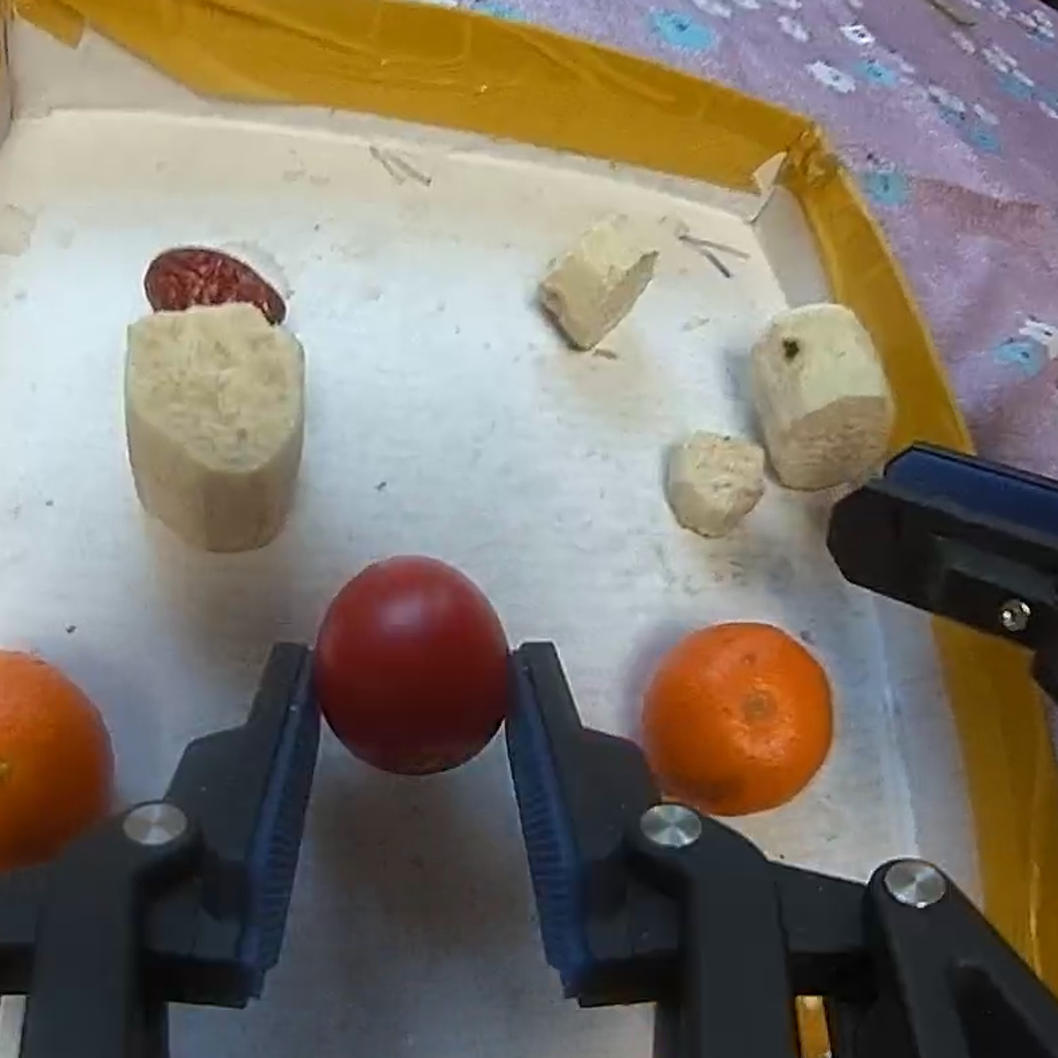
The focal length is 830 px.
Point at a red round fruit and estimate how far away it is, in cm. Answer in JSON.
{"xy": [409, 646], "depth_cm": 10.7}
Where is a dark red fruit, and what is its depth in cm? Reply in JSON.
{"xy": [186, 277], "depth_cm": 15.6}
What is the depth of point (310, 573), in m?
0.147
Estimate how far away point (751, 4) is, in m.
0.332
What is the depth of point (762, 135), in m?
0.209
